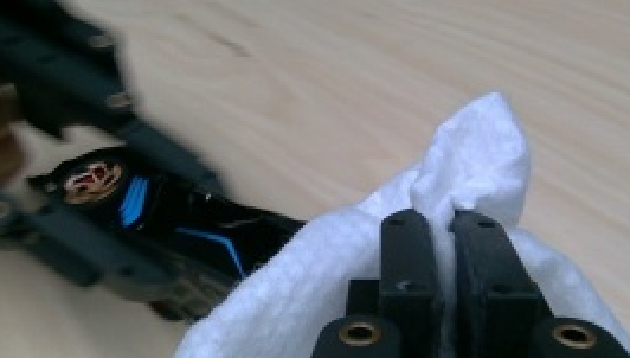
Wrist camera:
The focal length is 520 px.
Measured in 3D, the distance from the spot at pixel 301,69 to the spot at pixel 344,285 is 238 mm.
The real-world distance between the spot at pixel 418,62 and the spot at pixel 190,171 is approximately 174 mm.
The depth of the spot at pixel 5,257 is 241 mm.
